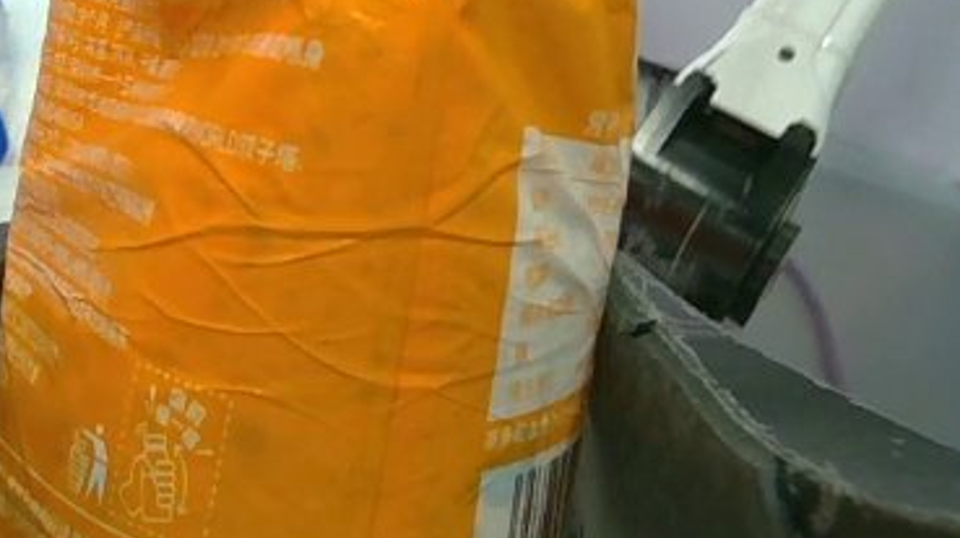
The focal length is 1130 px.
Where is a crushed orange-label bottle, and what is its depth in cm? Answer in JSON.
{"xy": [334, 107], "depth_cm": 8.4}
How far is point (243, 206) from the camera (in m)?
0.086
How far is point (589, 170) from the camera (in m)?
0.097
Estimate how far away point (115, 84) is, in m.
0.093
